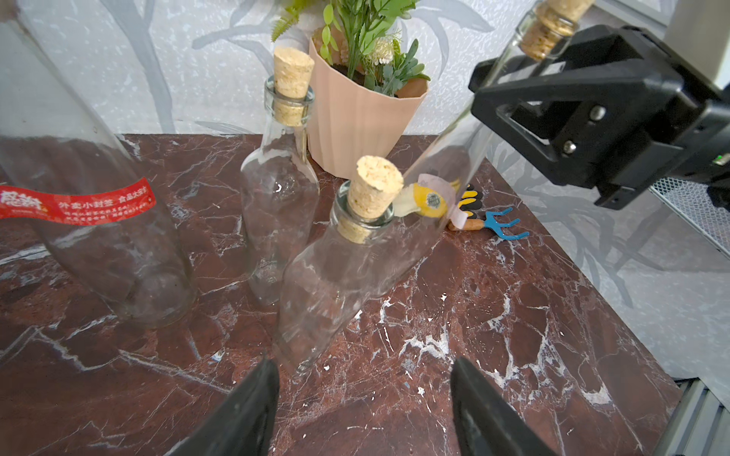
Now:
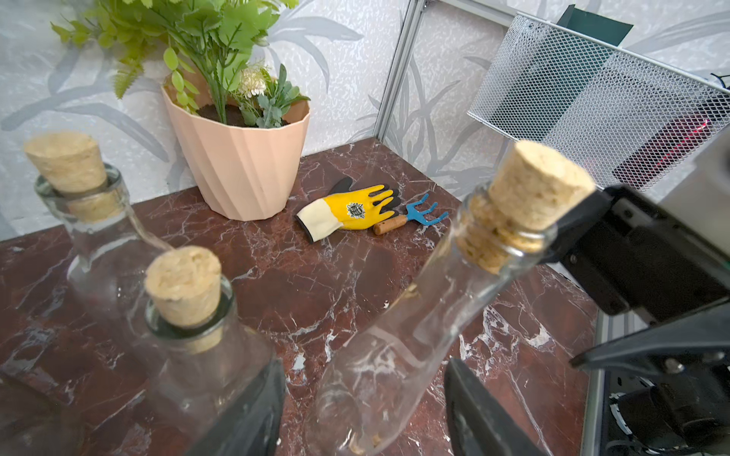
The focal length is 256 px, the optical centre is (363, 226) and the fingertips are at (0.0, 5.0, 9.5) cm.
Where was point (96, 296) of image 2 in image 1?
[260, 186]
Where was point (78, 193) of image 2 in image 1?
[289, 98]
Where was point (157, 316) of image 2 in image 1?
[344, 203]
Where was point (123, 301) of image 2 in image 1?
[277, 196]
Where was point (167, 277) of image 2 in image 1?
[371, 172]
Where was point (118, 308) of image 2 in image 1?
[270, 201]
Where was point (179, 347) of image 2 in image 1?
[346, 231]
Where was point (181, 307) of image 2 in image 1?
[376, 198]
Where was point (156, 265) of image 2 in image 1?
[362, 161]
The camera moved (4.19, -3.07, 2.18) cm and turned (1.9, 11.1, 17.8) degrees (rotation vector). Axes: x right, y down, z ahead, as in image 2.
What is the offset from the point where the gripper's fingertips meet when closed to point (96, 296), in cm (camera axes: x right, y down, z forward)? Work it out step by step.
Same point in image 1: (260, 186)
Lens distortion: small
With the camera's turn undone = (260, 186) rotated by (-1.9, -11.1, -17.8) degrees = (191, 236)
Parallax in x = 191 - 96 = 95 px
Pixels from centre = 191 - 363 = -172 px
Depth = (focal length · move right - pixels from centre · move ahead) / parallax = (256 · 4.19 - (-172) · 2.18) / 95 = (1072.64 - (-374.96)) / 95 = 1447.6 / 95 = 15.2 cm
Right of the camera ≈ -15.9 cm
Down from the camera ≈ 3.9 cm
From the fingertips = (right, down, depth) - fingertips = (-15.9, 3.9, 15.2) - (0.0, 5.0, 9.5) = (-15.9, -1.1, 5.7) cm
Between the fingers? no
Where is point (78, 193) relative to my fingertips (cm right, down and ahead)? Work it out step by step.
Same point in image 1: (289, 98)
Lens distortion: small
With the camera's turn undone = (289, 98) rotated by (-1.9, -11.1, -17.8) degrees = (195, 136)
Parallax in x = 195 - 78 = 117 px
Pixels from centre = 195 - 363 = -168 px
Depth = (focal length · move right - pixels from centre · move ahead) / parallax = (256 · 4.19 - (-168) · 2.18) / 117 = (1072.64 - (-366.24)) / 117 = 1438.88 / 117 = 12.3 cm
Right of the camera = (x - centre x) · depth / focal length = (78 - 363) · 12.3 / 256 = -13.7 cm
Down from the camera = (y - centre y) · depth / focal length = (193 - 226) · 12.3 / 256 = -1.6 cm
From the fingertips = (right, down, depth) - fingertips = (-13.7, -1.6, 12.3) - (0.0, 5.0, 9.5) = (-13.7, -6.6, 2.8) cm
Between the fingers? no
